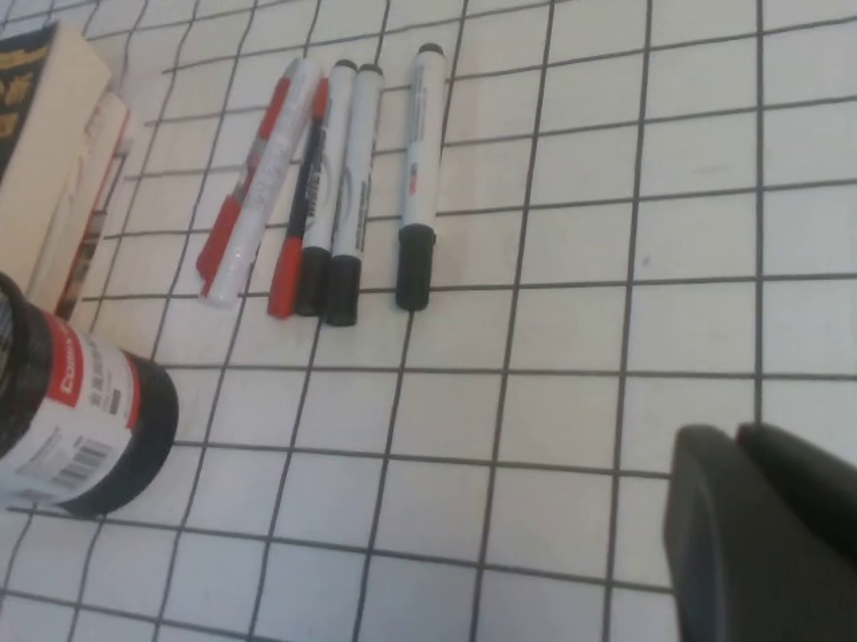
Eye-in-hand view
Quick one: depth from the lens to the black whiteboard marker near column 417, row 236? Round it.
About 14 inches.
